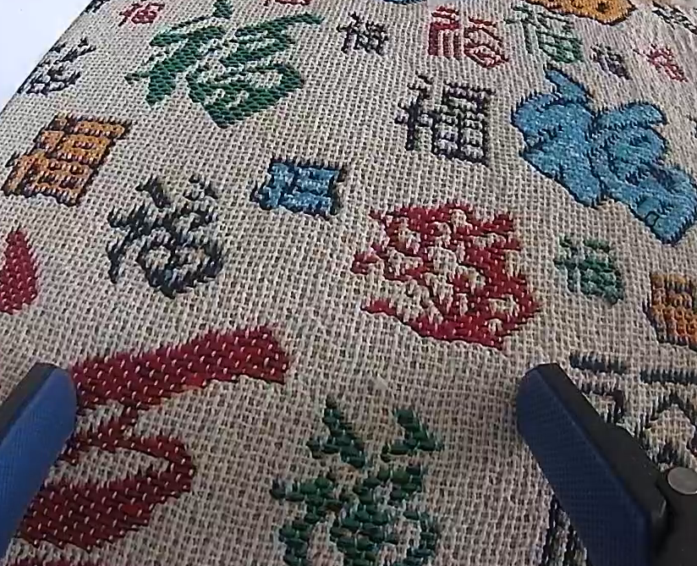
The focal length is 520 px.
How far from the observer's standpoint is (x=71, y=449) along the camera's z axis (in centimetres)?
9.9

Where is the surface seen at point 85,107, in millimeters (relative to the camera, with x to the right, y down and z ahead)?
(-86, -57, 148)

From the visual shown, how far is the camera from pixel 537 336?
123 mm

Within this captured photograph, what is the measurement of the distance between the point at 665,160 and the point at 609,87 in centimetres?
3.8

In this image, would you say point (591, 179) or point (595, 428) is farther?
point (591, 179)

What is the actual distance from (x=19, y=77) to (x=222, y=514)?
0.159 metres

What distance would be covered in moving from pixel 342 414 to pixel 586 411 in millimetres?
51

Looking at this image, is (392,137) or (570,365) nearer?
(570,365)

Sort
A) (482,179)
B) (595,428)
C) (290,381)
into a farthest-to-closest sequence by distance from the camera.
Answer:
1. (482,179)
2. (290,381)
3. (595,428)

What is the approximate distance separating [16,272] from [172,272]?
0.044 meters

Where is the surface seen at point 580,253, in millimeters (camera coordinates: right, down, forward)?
(66, -7, 137)

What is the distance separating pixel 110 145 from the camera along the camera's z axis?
0.464 feet

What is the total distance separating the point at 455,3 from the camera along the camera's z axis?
0.195 metres

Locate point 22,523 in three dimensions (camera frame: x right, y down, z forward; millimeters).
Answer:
(-68, 55, 89)

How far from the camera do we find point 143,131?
145mm

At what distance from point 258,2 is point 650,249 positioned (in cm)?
16.8

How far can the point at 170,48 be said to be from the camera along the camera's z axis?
16.5 centimetres

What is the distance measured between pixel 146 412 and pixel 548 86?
0.547ft

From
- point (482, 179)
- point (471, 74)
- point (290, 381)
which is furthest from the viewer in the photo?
point (471, 74)

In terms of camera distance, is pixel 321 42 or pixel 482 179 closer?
pixel 482 179

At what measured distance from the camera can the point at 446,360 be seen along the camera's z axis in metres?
0.118

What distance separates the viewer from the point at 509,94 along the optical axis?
6.55 inches

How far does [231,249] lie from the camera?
12.7 cm
